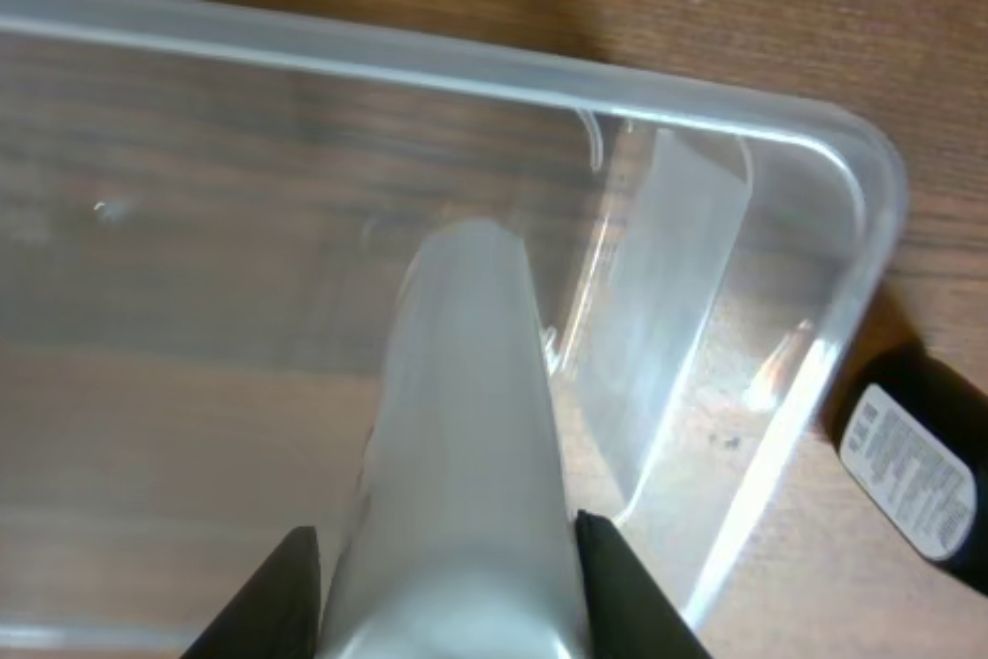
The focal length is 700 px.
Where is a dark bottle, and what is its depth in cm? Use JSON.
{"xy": [974, 486], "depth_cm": 19.9}
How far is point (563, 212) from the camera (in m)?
0.215
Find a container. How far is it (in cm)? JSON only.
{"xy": [101, 191], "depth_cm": 20.5}
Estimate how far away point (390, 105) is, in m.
0.197
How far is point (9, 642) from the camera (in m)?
0.299
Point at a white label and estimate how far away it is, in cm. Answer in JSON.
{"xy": [914, 476], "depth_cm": 21.8}
